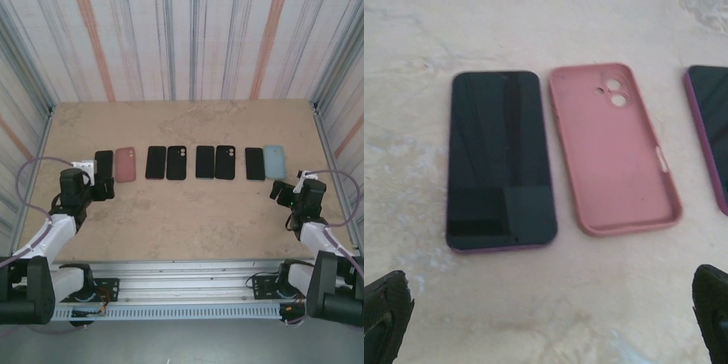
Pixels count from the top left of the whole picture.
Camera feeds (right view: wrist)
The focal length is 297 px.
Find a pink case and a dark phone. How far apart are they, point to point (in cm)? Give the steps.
Pink case: at (614, 152), depth ~ 22.5 cm
Dark phone: at (500, 163), depth ~ 20.7 cm
Gap across the image ~ 8.4 cm
Depth gap = 22.5 - 20.7 = 1.8 cm
Total distance = sqrt(gap across the image**2 + depth gap**2) = sqrt(8.4**2 + 1.8**2) = 8.6 cm
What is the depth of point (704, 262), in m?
0.197
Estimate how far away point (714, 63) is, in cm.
29.2
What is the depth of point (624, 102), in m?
0.248
